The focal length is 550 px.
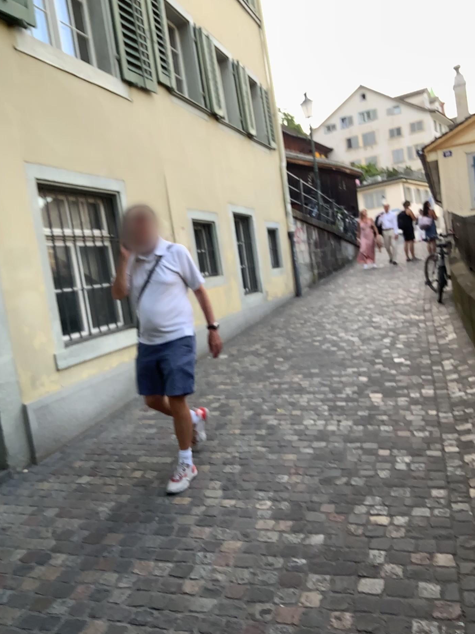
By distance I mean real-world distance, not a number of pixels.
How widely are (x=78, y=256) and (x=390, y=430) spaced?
3040mm

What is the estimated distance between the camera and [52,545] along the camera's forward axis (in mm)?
2874

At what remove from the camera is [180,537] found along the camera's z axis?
2785mm

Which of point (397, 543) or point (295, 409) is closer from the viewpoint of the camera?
point (397, 543)

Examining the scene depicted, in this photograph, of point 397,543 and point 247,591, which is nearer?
point 247,591

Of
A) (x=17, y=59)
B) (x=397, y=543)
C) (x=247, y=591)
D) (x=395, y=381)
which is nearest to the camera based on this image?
(x=247, y=591)

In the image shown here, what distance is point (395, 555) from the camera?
2417 mm

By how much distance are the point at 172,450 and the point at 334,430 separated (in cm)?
115

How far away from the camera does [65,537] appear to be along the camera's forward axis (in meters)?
2.93

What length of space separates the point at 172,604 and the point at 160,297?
172 centimetres

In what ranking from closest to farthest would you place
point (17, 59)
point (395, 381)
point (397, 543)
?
point (397, 543) → point (17, 59) → point (395, 381)

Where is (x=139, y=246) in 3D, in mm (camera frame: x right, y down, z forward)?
(-602, -437, 3386)

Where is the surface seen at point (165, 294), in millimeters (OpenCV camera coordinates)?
(-445, -138, 3392)

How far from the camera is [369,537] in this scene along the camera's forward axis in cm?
257

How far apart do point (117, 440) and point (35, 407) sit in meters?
0.65

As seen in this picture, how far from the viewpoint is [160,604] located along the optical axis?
7.56 ft

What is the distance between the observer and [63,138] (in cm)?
480

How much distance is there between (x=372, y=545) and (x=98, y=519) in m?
1.50

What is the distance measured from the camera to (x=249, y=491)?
3171 millimetres

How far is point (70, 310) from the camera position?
15.4 ft

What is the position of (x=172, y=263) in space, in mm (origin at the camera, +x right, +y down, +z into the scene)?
(-392, -322, 3344)

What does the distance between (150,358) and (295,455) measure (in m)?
1.13
